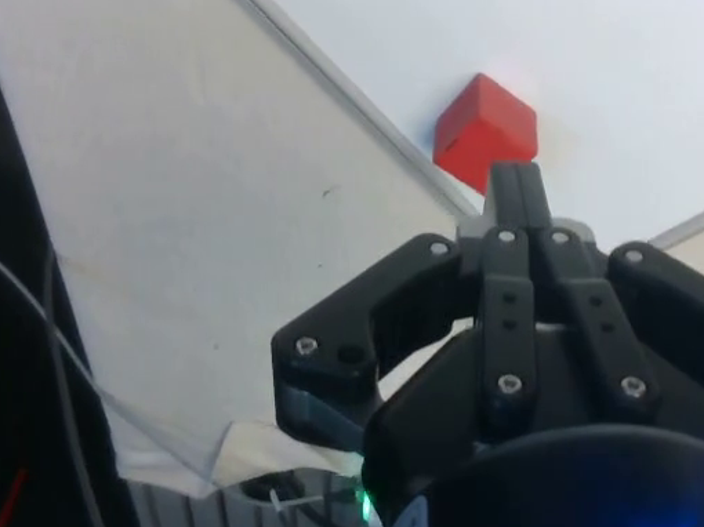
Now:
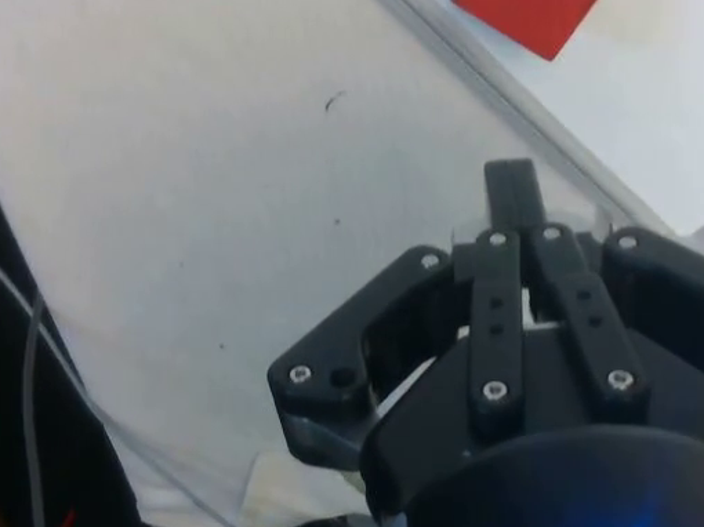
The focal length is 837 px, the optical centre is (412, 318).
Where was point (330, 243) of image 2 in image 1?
[316, 280]
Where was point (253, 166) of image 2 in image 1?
[267, 228]
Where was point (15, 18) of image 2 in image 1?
[103, 123]
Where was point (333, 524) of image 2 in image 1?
[282, 475]
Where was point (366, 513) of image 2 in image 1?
[318, 469]
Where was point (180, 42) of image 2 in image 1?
[229, 149]
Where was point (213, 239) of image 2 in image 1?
[226, 274]
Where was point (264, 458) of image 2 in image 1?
[237, 426]
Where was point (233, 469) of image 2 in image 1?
[209, 435]
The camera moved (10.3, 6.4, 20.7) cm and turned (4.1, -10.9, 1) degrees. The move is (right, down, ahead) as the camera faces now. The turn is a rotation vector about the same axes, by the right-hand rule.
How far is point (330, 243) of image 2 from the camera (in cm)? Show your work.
Match in image 1: (316, 280)
Lens distortion: small
Corrected for the turn = (316, 280) rotated by (-4.1, 10.9, -1) degrees = (476, 340)
Disparity in x = 476 - 330 = 146 px
Pixels from centre = 476 - 412 = 64 px
Depth = (focal length * move right - pixels from centre * move ahead) / disparity = (837 * 10.3 - 64 * 20.7) / 146 = (8621.1 - 1324.8) / 146 = 7296.3 / 146 = 50.0 cm
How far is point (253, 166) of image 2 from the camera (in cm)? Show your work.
Match in image 1: (267, 228)
Lens distortion: small
Corrected for the turn = (267, 228) rotated by (-4.1, 10.9, -1) degrees = (427, 290)
Disparity in x = 427 - 253 = 174 px
Pixels from centre = 427 - 412 = 15 px
Depth = (focal length * move right - pixels from centre * move ahead) / disparity = (837 * 10.3 - 15 * 20.7) / 174 = (8621.1 - 310.5) / 174 = 8310.6 / 174 = 47.8 cm
